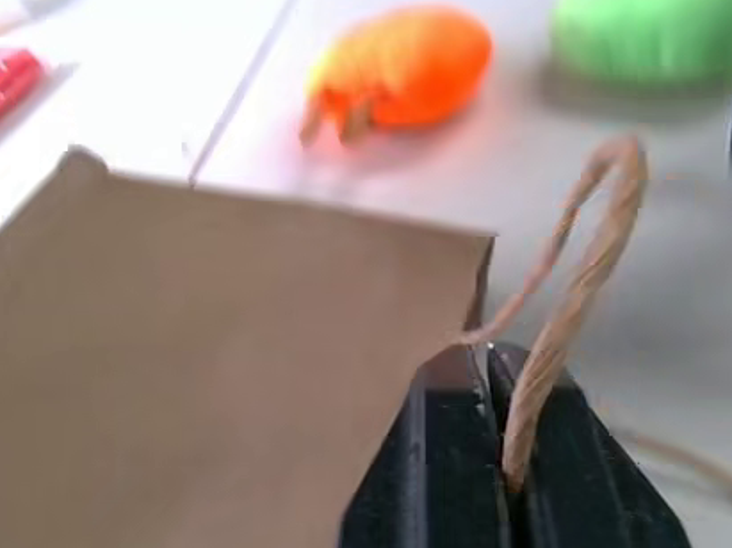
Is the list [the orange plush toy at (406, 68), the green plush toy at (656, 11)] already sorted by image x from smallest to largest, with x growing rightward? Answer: yes
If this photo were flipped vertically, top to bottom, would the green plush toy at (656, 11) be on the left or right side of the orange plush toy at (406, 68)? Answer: right
